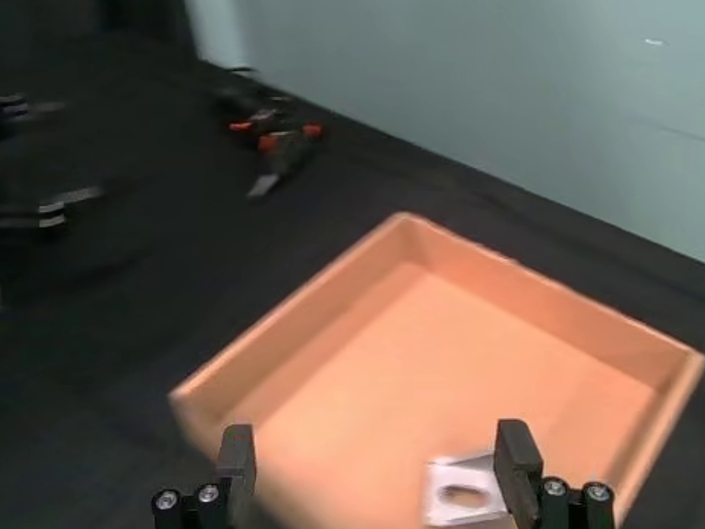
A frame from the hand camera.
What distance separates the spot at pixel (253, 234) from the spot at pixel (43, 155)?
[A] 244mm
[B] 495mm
[A]
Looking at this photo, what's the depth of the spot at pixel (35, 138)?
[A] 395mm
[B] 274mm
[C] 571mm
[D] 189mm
[C]
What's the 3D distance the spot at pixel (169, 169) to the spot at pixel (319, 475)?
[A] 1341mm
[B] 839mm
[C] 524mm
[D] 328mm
[D]
